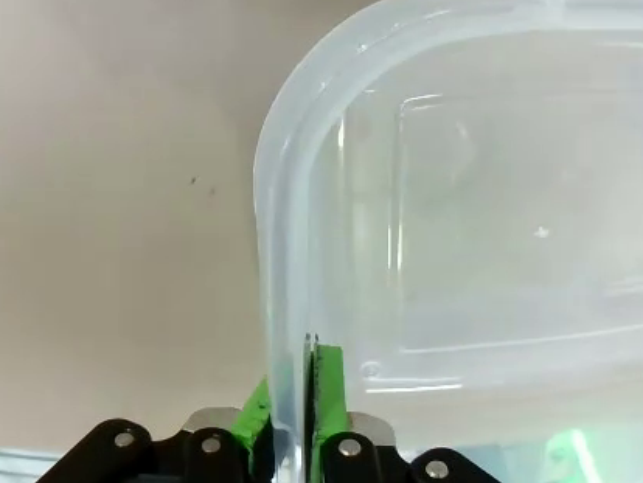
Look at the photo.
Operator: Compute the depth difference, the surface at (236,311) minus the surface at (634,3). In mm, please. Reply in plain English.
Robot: Roughly 52 mm farther from the camera.
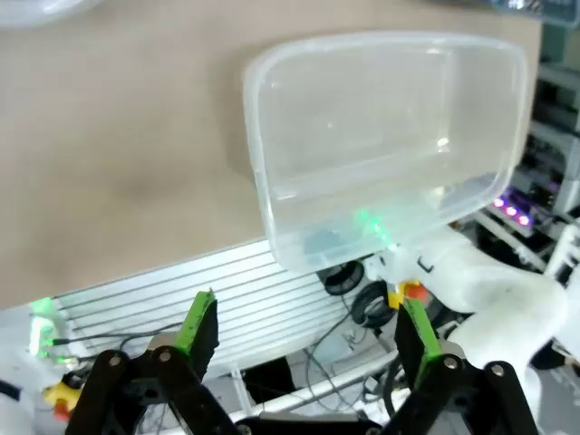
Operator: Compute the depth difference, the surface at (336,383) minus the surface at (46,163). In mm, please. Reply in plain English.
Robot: Roughly 515 mm farther from the camera.
